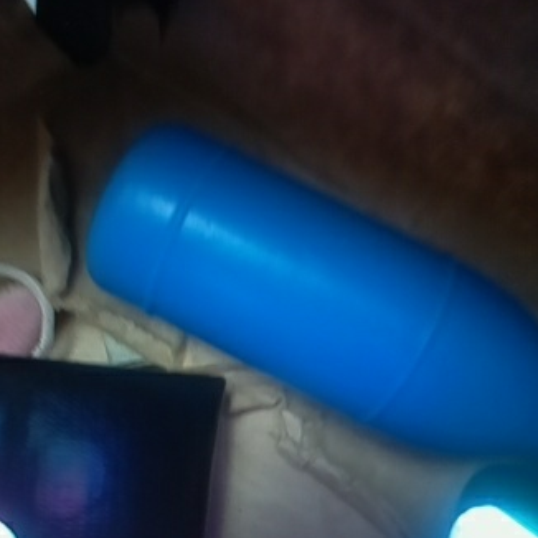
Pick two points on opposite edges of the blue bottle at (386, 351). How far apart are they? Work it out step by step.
Physical size ≈ 2.9 cm
Endpoints: (353, 416), (437, 253)
Size in pixels = √((437 − 353)² + (416 − 253)²) = 183 px
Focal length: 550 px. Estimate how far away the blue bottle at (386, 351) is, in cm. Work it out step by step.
Depth = focal length × physical size ÷ size in pixels = 550 × 2.9 ÷ 183 = 8.7 cm
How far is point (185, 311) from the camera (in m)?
0.089
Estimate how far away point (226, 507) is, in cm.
10.5
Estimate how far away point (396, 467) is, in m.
0.105
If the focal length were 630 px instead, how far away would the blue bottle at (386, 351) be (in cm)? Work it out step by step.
Depth = focal length × physical size ÷ size in pixels = 630 × 2.9 ÷ 183 = 10.0 cm
